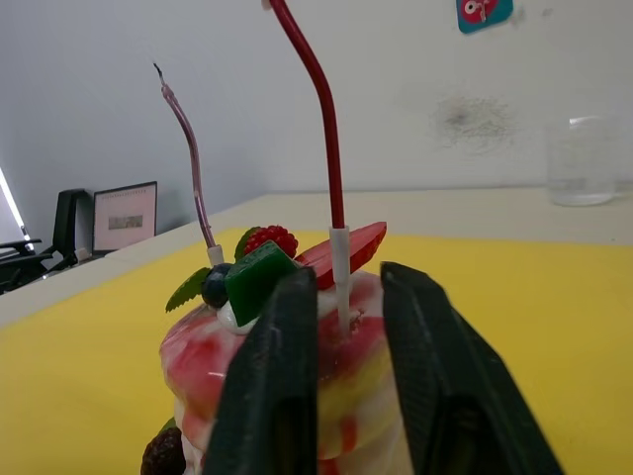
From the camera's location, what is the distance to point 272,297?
84mm

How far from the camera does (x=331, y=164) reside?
3.88 inches

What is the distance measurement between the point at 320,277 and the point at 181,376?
0.048 meters

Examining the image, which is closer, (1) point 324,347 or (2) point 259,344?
(2) point 259,344

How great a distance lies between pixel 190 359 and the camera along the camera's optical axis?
0.360 feet

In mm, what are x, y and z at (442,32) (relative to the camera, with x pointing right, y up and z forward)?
(196, 313, 591)

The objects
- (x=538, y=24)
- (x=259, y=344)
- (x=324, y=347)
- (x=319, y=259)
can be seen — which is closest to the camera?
(x=259, y=344)

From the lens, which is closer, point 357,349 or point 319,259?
point 357,349

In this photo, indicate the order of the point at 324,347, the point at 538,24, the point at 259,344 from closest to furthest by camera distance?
the point at 259,344, the point at 324,347, the point at 538,24

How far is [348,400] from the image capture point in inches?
3.82

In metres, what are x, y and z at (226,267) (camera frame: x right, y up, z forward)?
(-0.029, -0.010, 0.125)

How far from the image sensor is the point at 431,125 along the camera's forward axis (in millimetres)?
650

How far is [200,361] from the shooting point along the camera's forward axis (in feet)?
0.352

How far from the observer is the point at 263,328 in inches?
2.89

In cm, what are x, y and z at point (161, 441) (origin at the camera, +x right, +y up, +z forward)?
(-5.6, -7.5, 14.1)

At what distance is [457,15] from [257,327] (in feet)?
2.112

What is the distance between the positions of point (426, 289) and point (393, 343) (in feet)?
0.055

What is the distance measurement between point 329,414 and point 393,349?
0.023 metres

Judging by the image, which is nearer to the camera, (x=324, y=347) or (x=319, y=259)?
(x=324, y=347)

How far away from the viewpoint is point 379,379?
0.102 m

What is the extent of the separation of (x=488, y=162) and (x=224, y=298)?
0.594 meters

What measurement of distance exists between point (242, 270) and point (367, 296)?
0.037 metres

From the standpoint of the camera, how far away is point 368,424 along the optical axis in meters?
0.101
